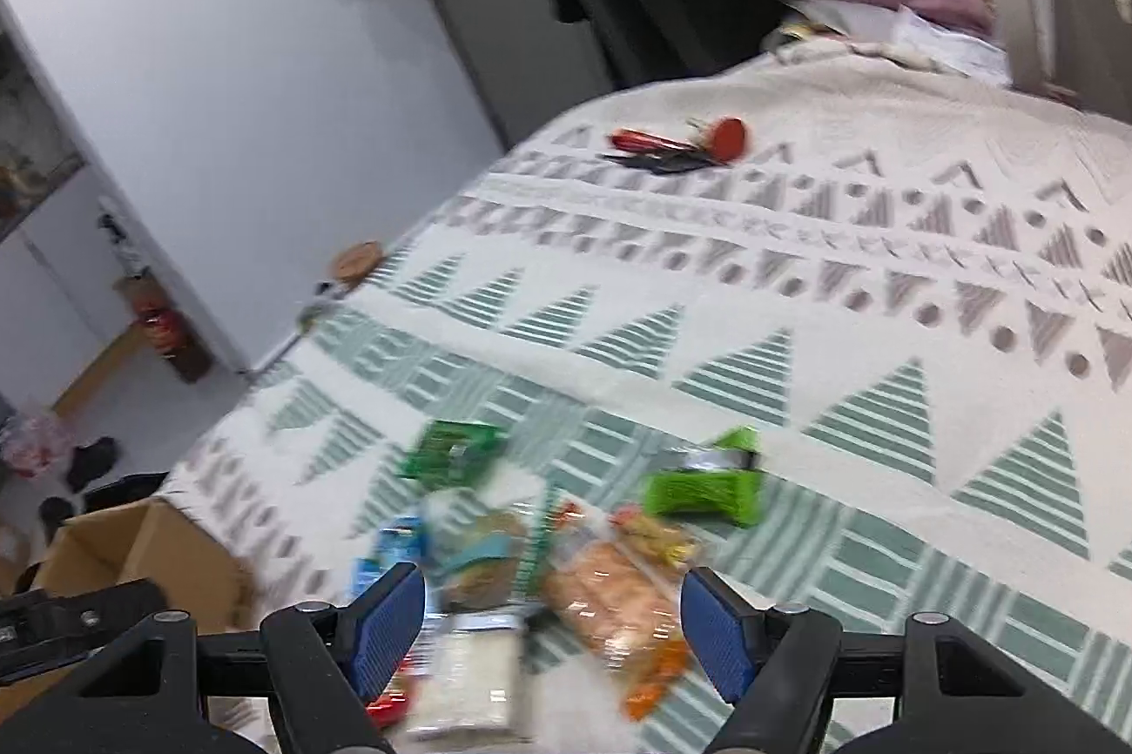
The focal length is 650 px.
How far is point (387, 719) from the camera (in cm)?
27.9
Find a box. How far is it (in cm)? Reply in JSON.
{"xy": [142, 539], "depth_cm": 31.9}
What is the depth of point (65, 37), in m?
0.89
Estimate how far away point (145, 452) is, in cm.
161.4
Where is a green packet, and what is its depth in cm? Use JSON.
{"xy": [452, 453], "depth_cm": 37.8}
